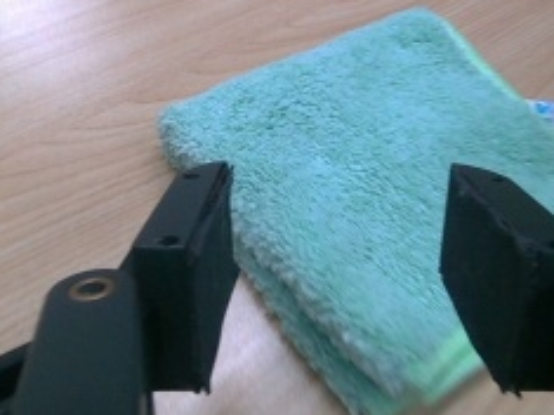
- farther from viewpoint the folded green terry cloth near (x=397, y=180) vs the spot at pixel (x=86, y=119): The spot at pixel (x=86, y=119).
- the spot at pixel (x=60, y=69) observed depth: 8.3 in.
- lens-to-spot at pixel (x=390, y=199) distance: 6.4 in.
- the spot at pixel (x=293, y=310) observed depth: 5.9 in.
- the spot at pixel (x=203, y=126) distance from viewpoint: 6.8 in.
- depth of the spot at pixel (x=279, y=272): 5.9 in.
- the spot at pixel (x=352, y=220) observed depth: 6.2 in.
